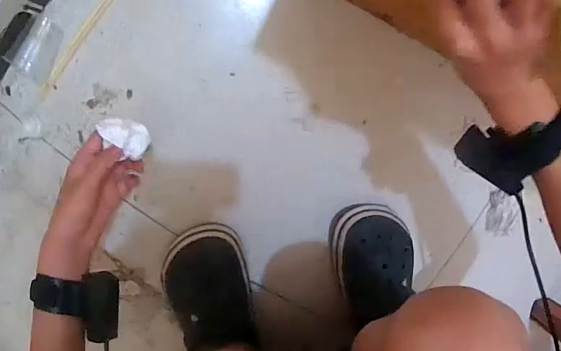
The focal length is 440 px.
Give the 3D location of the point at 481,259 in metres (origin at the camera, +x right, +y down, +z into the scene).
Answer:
(0.330, 0.149, 0.677)

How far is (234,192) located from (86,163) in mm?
218

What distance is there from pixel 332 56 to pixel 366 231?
0.233 m

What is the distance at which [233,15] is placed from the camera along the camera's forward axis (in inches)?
20.61

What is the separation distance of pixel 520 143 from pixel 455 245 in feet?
1.233

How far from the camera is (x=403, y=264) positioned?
580 millimetres

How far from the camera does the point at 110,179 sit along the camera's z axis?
17.53 inches

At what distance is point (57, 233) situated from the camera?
1.290ft

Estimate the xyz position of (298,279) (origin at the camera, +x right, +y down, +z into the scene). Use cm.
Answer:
(2.4, 14.5, 60.1)

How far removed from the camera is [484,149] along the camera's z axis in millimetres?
338

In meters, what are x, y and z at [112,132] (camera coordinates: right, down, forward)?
(-0.159, -0.037, 0.395)

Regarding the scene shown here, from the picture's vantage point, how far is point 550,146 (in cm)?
30.1

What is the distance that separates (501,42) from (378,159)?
0.365m

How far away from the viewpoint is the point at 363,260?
22.50 inches

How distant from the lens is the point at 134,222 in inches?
22.50

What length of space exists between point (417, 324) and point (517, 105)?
7.18 inches

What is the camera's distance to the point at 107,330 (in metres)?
0.397
